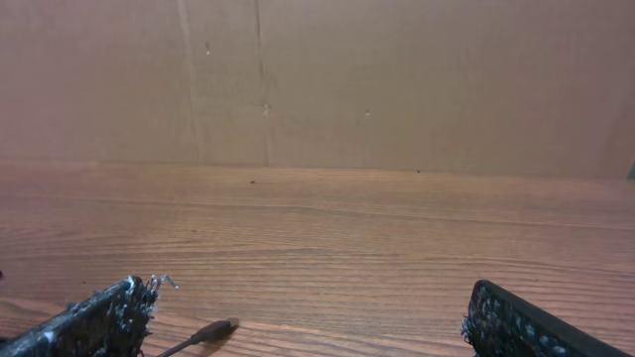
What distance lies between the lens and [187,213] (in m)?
0.49

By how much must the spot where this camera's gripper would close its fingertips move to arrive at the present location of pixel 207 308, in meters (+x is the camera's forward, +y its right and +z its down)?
(0.231, -0.108, 0.099)

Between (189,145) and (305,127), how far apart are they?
248 mm

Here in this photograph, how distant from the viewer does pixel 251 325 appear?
0.31 metres

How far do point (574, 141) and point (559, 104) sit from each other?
77 millimetres

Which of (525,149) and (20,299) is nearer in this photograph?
(20,299)

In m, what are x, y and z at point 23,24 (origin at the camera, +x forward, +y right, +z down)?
(0.608, -0.554, -0.290)

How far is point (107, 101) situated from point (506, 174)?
796 millimetres

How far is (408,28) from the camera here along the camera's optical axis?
1.736 feet

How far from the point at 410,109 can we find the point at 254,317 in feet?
1.43

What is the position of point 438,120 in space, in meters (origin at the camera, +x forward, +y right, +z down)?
(0.580, 0.222, -0.102)

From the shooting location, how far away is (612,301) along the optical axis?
32.2 cm

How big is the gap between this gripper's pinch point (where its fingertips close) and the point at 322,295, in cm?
26.1

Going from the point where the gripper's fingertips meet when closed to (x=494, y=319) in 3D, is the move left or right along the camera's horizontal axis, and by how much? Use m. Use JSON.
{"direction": "right", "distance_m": 0.047}

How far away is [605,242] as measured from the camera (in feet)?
1.34

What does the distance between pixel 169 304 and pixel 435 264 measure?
0.30 metres

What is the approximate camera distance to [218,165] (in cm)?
67.1

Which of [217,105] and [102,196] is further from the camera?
[217,105]

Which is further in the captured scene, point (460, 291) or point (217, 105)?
point (217, 105)

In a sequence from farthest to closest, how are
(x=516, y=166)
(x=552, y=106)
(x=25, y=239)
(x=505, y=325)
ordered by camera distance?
(x=516, y=166), (x=552, y=106), (x=25, y=239), (x=505, y=325)

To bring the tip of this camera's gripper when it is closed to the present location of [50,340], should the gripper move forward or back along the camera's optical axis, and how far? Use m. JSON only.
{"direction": "back", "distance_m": 0.036}

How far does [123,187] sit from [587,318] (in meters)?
0.68

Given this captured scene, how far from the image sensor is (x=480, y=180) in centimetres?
57.5

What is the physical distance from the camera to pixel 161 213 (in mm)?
496

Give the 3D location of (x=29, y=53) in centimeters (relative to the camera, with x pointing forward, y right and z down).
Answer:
(63.0, -56.3, -24.4)

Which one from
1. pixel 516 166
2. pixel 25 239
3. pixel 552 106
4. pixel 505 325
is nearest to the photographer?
pixel 505 325

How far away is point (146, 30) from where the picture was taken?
1.916ft
